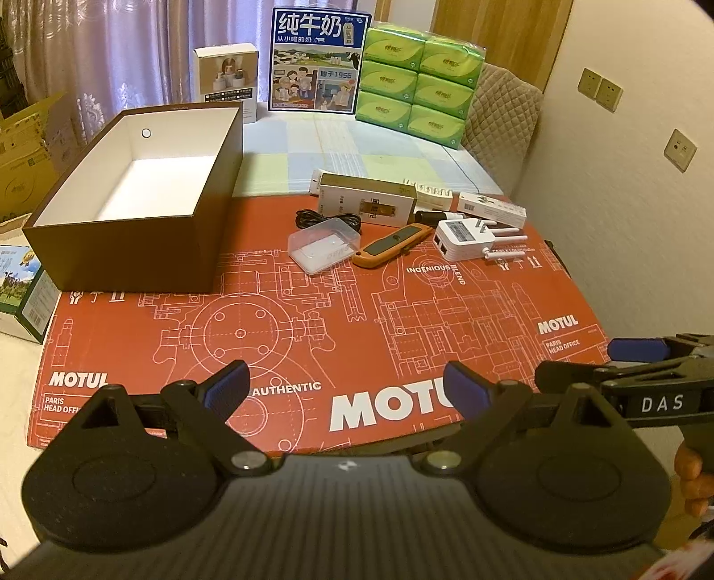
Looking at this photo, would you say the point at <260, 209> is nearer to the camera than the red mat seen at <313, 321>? No
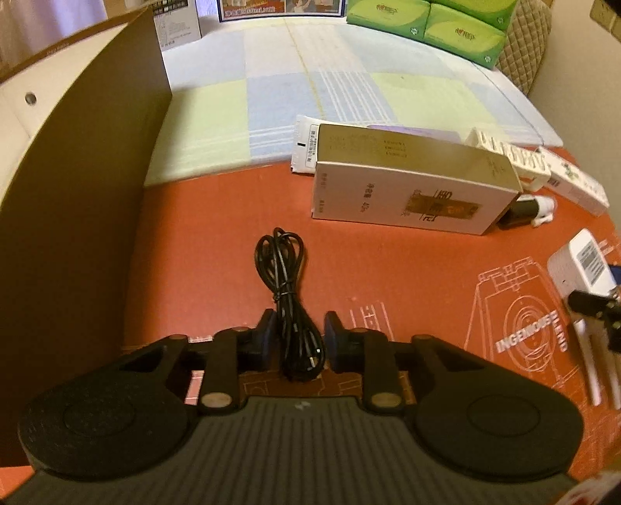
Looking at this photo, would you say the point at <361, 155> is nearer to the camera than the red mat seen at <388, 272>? Yes
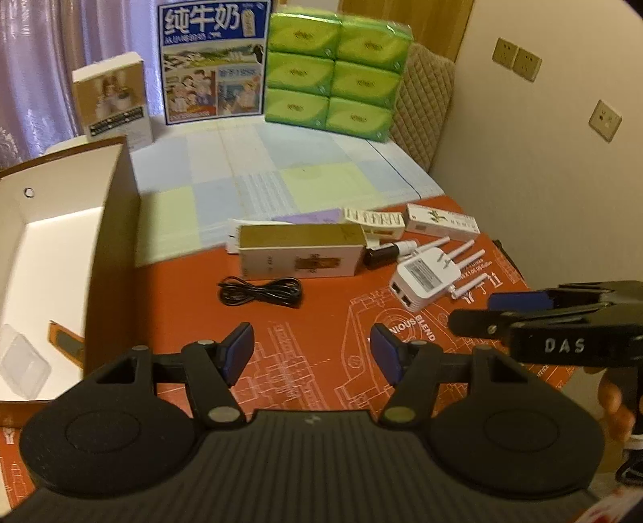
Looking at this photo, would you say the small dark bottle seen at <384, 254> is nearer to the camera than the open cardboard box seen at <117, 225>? No
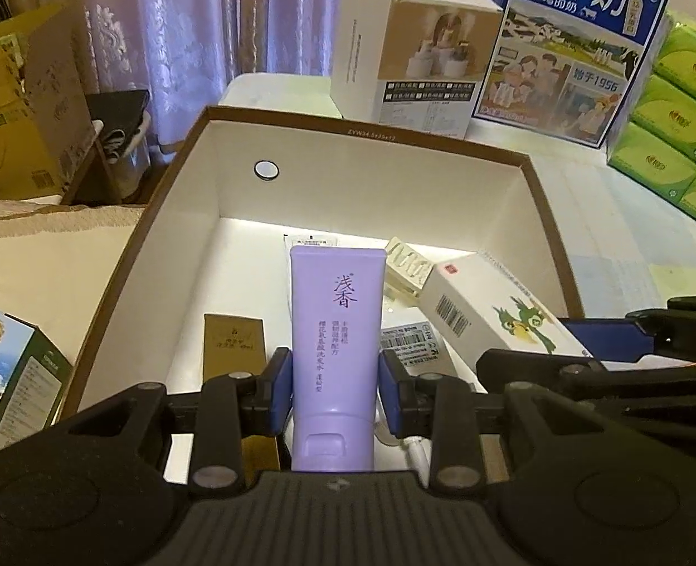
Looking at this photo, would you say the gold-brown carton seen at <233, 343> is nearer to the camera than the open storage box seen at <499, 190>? Yes
